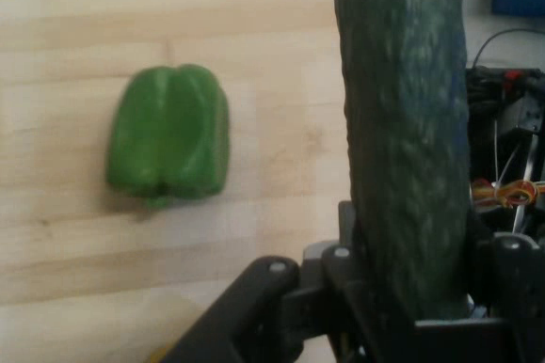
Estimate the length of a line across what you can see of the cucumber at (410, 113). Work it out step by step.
Physical span ≈ 3.1 cm
Opposite edges: (347, 118), (467, 109)
Span in pixels = √((467 - 347)² + (118 - 109)²) = 120 px
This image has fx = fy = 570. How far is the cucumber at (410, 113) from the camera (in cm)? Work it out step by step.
Distance from the camera = focal length × physical span / span in pixels = 570 × 3.1 / 120 = 14.7 cm
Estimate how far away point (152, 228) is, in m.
0.373
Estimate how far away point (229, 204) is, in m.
0.381
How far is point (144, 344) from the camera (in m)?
0.358
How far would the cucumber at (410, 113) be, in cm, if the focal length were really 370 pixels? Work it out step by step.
Distance from the camera = focal length × physical span / span in pixels = 370 × 3.1 / 120 = 9.6 cm
